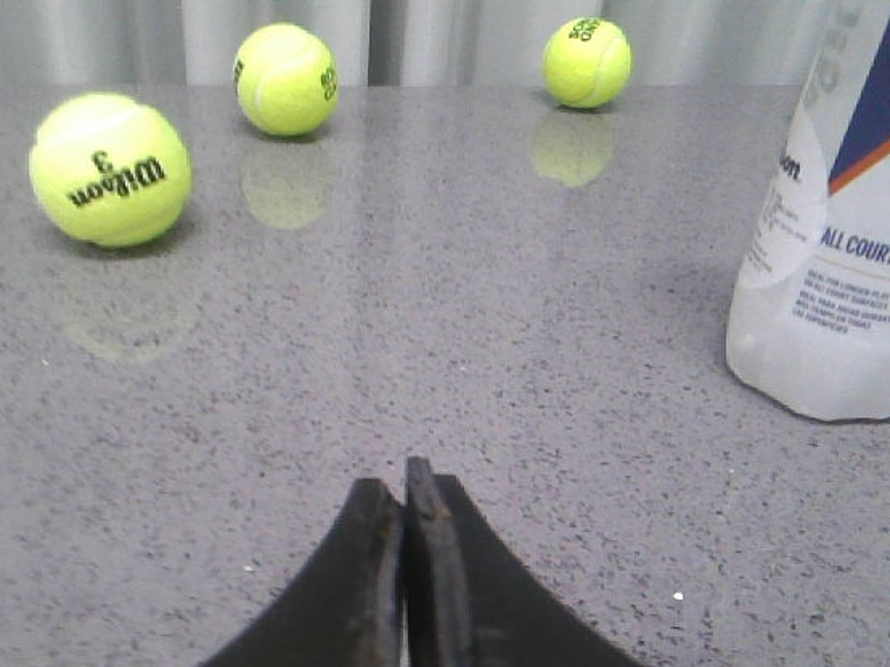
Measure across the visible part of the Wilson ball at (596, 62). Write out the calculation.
Real span: about 6.2 cm
Opposite edges: (543, 62), (630, 62)
Apparent span = 630 - 543 = 87 px
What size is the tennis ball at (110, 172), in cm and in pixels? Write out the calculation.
Real span: about 6.5 cm
Opposite edges: (110, 94), (110, 246)
Apparent span = 246 - 94 = 152 px
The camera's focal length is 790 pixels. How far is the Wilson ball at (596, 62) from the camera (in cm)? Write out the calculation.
Depth = focal length * real span / apparent span = 790 * 6.2 / 87 = 56.3 cm
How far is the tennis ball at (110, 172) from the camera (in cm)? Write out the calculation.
Depth = focal length * real span / apparent span = 790 * 6.5 / 152 = 33.8 cm
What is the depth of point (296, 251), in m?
0.39
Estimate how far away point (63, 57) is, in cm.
58.1
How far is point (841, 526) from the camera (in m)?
0.24
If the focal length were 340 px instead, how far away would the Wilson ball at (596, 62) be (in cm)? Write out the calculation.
Depth = focal length * real span / apparent span = 340 * 6.2 / 87 = 24.2 cm
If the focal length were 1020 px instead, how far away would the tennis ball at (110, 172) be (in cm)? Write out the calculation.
Depth = focal length * real span / apparent span = 1020 * 6.5 / 152 = 43.6 cm
